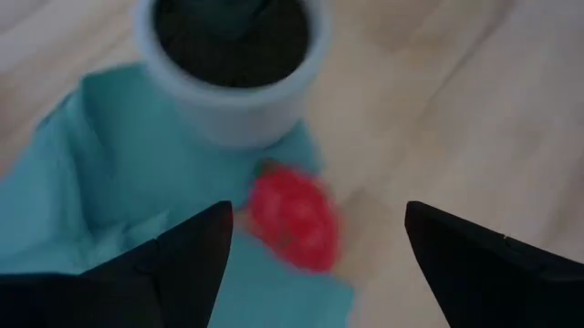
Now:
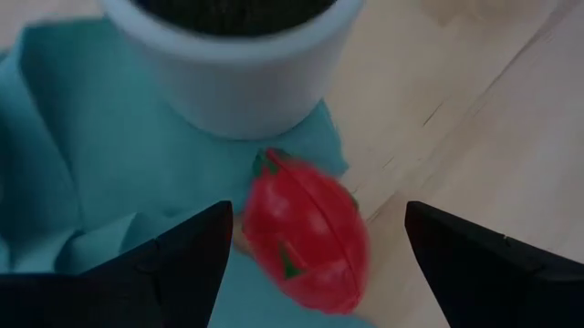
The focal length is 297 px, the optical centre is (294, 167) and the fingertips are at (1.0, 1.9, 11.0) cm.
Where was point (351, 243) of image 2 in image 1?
[328, 226]
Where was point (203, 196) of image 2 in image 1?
[214, 194]
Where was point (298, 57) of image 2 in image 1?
[281, 101]
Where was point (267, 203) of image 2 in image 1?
[265, 200]
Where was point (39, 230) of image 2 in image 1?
[97, 227]
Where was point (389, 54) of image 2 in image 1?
[350, 79]
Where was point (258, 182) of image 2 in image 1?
[257, 185]
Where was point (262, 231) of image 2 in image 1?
[262, 220]
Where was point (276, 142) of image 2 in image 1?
[269, 152]
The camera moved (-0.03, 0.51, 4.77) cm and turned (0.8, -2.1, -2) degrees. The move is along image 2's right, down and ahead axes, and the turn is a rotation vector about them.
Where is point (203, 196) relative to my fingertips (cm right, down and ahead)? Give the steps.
Match in image 1: (214, 194)
Lens distortion: small
Corrected for the turn = (214, 194) rotated by (-0.8, 2.1, 2) degrees = (225, 195)
Disparity in x = 225 - 203 = 22 px
Pixels from centre = 225 - 294 = -69 px
Depth = (focal length * move right - pixels from centre * move ahead) / disparity = (297 * (-0.03) - (-69) * 4.77) / 22 = (-8.91 - (-329.13)) / 22 = 320.22 / 22 = 14.6 cm
Right of the camera = (x - centre x) * depth / focal length = (203 - 294) * 14.6 / 297 = -4.5 cm
Down from the camera = (y - centre y) * depth / focal length = (196 - 167) * 14.6 / 297 = 1.4 cm
From the fingertips = (right, down, depth) - fingertips = (-4.5, 1.4, 14.6) - (1.0, 1.9, 11.0) = (-5.5, -0.5, 3.6) cm
Is that point where the fingertips would close? no
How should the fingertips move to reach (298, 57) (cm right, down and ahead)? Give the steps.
Match in image 1: (281, 101)
Lens distortion: small
Corrected for the turn = (281, 101) rotated by (-0.8, 2.1, 2) degrees = (294, 105)
Disparity in y = 105 - 57 = 48 px
Pixels from centre = 105 - 167 = -62 px
Depth = (focal length * move down - pixels from centre * move ahead) / disparity = (297 * 0.51 - (-62) * 4.77) / 48 = (151.47 - (-295.74)) / 48 = 447.21 / 48 = 9.3 cm
Right of the camera = (x - centre x) * depth / focal length = (298 - 294) * 9.3 / 297 = 0.1 cm
Down from the camera = (y - centre y) * depth / focal length = (57 - 167) * 9.3 / 297 = -3.4 cm
From the fingertips = (right, down, depth) - fingertips = (0.1, -3.4, 9.3) - (1.0, 1.9, 11.0) = (-0.9, -5.3, -1.7) cm
Is that point where the fingertips would close? no
